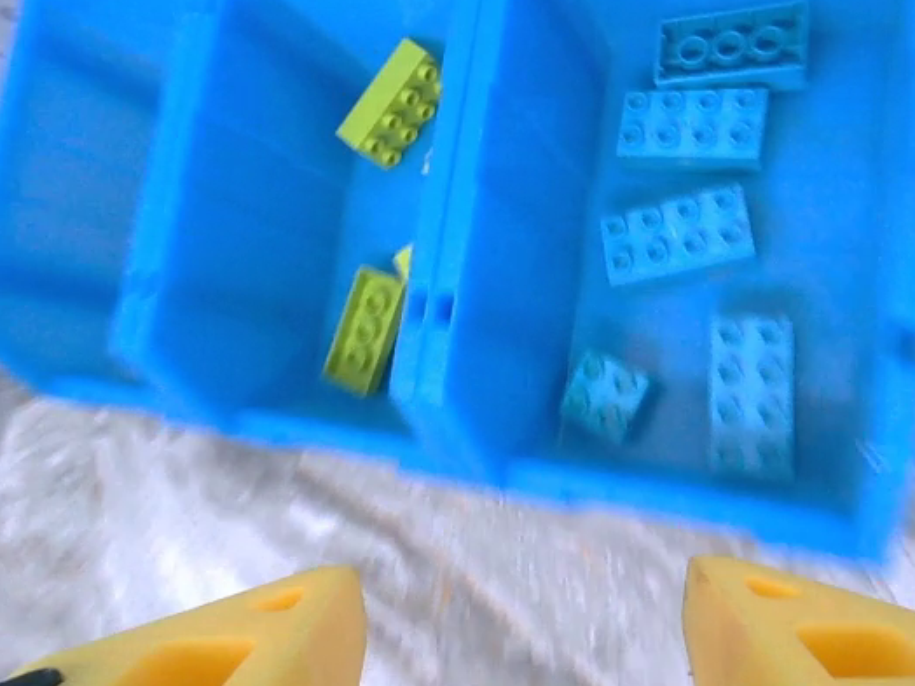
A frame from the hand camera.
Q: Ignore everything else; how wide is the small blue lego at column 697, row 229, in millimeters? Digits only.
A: 32
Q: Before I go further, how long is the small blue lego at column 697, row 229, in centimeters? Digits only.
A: 6.3
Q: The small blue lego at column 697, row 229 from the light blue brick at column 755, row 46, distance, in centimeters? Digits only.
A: 8.4
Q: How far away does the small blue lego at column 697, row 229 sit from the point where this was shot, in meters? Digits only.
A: 0.297
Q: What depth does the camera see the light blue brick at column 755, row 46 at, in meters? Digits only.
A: 0.296
